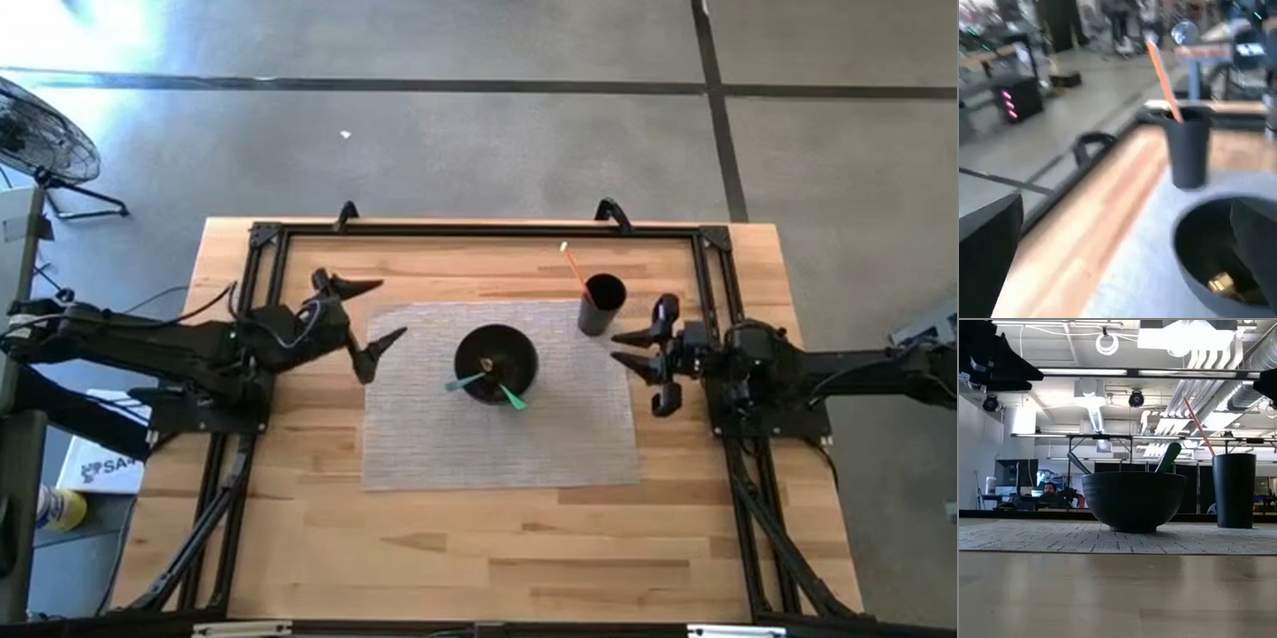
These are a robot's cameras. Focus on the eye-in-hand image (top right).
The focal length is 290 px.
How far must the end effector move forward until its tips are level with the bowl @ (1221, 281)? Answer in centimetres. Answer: Ignoring sideways offset, the bowl @ (1221, 281) is ahead of the fingertips along the tool axis by 15.1 centimetres.
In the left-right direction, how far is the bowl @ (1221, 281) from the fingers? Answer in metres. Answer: I need to move sideways to line up with the bowl @ (1221, 281), and the move is 0.114 metres to the right.
